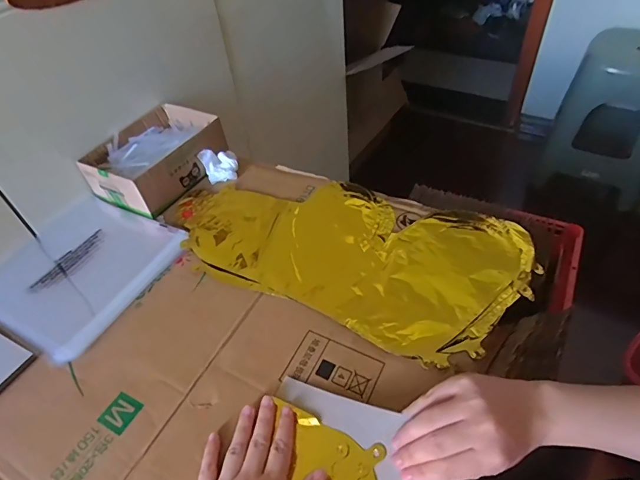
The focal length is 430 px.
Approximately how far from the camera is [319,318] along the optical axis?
47.8 centimetres

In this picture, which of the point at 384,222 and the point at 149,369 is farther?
the point at 384,222

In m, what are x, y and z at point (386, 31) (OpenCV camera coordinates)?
(0.249, -0.775, 1.583)

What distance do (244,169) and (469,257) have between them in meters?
0.378

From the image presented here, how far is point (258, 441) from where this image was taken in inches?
14.90

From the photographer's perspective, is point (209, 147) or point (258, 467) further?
point (209, 147)

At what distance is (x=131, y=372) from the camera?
1.487 ft

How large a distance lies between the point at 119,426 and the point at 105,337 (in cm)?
11.4

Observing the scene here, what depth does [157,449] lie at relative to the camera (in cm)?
39.8

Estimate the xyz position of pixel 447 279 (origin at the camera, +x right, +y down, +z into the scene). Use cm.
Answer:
(15.2, 4.7, 50.8)

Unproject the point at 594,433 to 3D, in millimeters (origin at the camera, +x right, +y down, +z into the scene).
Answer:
(225, 158, 349)

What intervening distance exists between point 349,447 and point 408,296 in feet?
0.595

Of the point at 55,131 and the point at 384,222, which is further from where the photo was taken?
the point at 55,131

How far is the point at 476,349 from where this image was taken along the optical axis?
443mm

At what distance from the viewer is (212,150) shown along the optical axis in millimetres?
668

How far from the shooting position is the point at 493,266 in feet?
1.682

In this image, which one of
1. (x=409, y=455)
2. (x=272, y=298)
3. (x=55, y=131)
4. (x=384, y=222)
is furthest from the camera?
(x=55, y=131)

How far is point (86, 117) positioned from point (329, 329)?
53.6cm

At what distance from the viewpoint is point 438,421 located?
0.333 m

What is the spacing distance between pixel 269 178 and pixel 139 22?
33.1 centimetres

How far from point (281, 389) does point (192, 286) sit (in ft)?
0.601

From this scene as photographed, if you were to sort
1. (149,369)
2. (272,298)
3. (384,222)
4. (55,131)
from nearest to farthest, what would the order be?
(149,369) → (272,298) → (384,222) → (55,131)

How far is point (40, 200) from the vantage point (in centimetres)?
63.1
